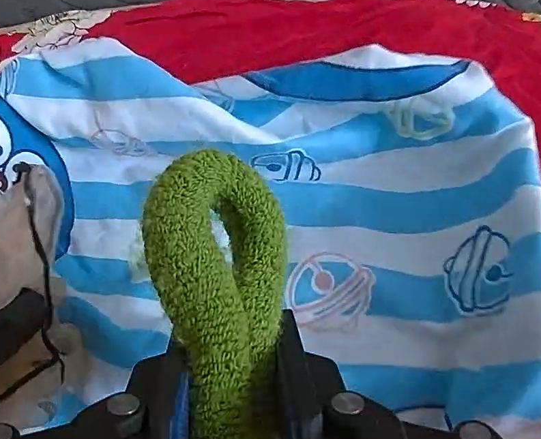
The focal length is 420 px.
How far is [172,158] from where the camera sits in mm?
210

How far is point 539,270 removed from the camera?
0.124m

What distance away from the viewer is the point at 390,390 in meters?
0.149

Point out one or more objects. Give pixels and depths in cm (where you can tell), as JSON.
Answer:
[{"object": "cloth", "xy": [412, 285], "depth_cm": 16.9}, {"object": "scrunchie", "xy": [233, 399], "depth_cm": 9.0}, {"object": "green band", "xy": [221, 285]}]

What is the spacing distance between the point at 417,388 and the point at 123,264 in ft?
0.468

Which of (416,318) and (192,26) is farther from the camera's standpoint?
(192,26)

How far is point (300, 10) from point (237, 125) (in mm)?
175

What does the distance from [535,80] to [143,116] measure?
25.9 cm

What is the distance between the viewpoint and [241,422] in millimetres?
90

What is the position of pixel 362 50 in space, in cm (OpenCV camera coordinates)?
(3.9, -7.0, 16.3)

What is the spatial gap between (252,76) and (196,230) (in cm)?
10.9

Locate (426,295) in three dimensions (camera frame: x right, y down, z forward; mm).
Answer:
(66, 32, 165)

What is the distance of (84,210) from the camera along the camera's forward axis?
0.215 m

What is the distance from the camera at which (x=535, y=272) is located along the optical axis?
125 millimetres

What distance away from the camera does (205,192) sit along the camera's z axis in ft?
0.352

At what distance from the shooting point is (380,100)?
0.171 metres

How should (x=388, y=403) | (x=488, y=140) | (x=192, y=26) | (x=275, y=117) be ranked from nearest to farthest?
(x=388, y=403), (x=488, y=140), (x=275, y=117), (x=192, y=26)

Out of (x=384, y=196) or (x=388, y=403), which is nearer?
(x=388, y=403)
